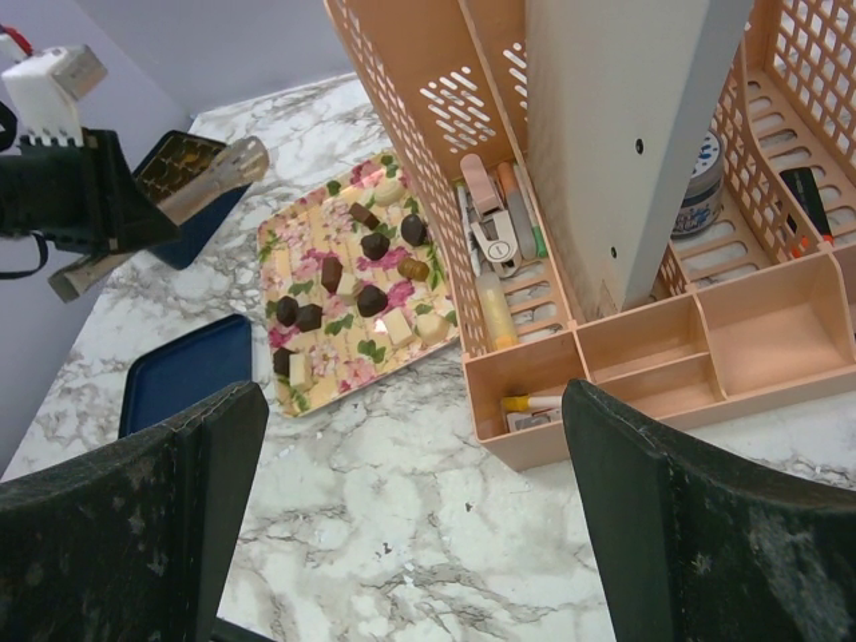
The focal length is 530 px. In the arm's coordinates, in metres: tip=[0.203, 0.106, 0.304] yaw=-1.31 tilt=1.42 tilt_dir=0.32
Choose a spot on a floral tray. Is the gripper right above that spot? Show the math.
Floral tray: pixel (352, 353)
Going straight down, the gripper lands at: (582, 540)
Gap right in the image ≈ -0.202 m
Gap up in the image ≈ 0.193 m
Image right, in the arm's axes = (cos(yaw), sin(yaw)) = (cos(-1.31), sin(-1.31)) = (0.258, -0.966)
Image up, in the arm's axes = (-sin(yaw), cos(yaw)) = (0.966, 0.258)
Move = gap right × image right + gap up × image up = -0.202 × (0.258, -0.966) + 0.193 × (0.966, 0.258) = (0.134, 0.245) m
Target = tip + move = (0.203, 0.106) + (0.134, 0.245) = (0.337, 0.351) m
Distance to move = √(0.134² + 0.245²) = 0.279 m
Lined up (within 0.02 m)? 0.279 ≥ 0.02, so no
